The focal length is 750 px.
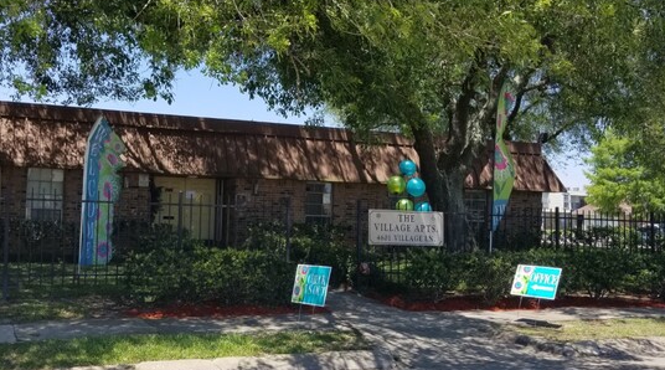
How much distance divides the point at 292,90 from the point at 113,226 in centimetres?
522

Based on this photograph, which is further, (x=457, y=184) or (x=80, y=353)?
(x=457, y=184)

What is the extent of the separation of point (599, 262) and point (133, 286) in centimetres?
867

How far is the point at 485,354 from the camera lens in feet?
31.8

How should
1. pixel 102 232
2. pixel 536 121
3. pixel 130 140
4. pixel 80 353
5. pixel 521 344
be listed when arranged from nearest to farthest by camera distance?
pixel 80 353
pixel 521 344
pixel 102 232
pixel 130 140
pixel 536 121

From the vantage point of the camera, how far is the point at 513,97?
49.6ft

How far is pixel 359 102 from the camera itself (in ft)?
41.5

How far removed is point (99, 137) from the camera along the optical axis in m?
14.8

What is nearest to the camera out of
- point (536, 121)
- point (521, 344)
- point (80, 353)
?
point (80, 353)

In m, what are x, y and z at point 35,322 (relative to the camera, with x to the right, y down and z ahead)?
(-4.00, 1.84, 10.10)

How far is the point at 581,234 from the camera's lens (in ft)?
54.1

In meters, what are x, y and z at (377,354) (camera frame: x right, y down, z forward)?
(0.55, 2.07, 9.11)

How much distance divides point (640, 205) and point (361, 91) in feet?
130

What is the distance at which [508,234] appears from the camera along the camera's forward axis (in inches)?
779

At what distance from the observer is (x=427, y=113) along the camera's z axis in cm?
1637

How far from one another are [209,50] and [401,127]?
26.3ft

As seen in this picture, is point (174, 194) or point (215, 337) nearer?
point (215, 337)

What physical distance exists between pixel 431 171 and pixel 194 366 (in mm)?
8451

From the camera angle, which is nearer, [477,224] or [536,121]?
[477,224]

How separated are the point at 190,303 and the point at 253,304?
992 mm

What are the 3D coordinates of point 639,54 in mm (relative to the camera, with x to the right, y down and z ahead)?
(5487, -2339, 13276)

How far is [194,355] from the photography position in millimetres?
8456

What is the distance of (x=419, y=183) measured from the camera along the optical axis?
19128 mm
